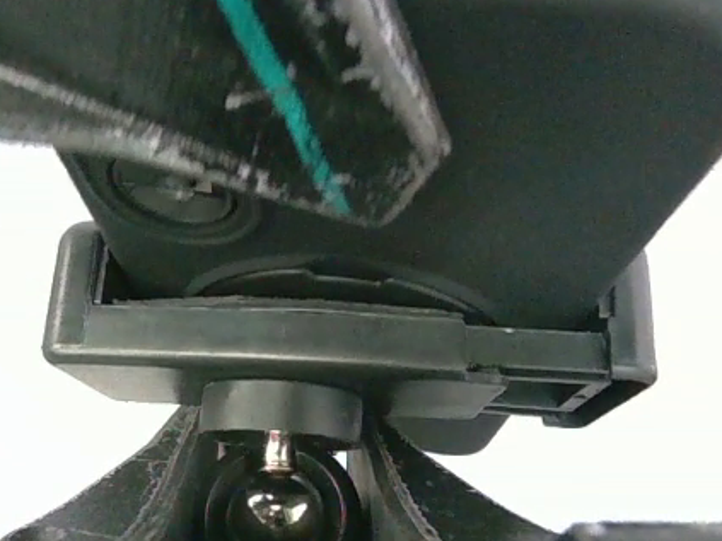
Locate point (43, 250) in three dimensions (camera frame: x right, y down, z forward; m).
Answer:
(-0.177, -0.012, 0.357)

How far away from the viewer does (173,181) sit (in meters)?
0.086

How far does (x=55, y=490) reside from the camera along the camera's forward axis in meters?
0.276

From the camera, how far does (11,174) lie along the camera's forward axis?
39.2 centimetres

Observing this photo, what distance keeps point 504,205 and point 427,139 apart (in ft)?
0.061

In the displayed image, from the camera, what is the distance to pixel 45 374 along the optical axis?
0.311 metres

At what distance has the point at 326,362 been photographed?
0.096m

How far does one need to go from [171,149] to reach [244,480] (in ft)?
0.197

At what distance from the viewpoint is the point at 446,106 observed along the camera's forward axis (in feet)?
0.213

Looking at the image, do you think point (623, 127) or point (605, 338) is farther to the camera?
point (605, 338)

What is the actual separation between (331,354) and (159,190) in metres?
0.033

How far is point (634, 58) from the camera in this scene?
5.9 cm

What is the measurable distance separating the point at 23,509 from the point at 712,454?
0.299 m

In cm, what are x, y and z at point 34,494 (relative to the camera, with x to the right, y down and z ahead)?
(-14.4, 9.9, 27.5)

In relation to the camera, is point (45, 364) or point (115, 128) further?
point (45, 364)

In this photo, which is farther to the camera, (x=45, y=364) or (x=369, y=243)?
(x=45, y=364)

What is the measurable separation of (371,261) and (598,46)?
4.3cm

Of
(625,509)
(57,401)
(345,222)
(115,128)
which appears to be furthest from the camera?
(57,401)

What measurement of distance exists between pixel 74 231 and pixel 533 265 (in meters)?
0.069

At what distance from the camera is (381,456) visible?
0.106 m

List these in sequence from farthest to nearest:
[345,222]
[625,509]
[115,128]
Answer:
[625,509] > [345,222] > [115,128]

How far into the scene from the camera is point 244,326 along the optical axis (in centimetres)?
9.7

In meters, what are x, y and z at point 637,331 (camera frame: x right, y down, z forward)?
(0.039, 0.009, 0.099)
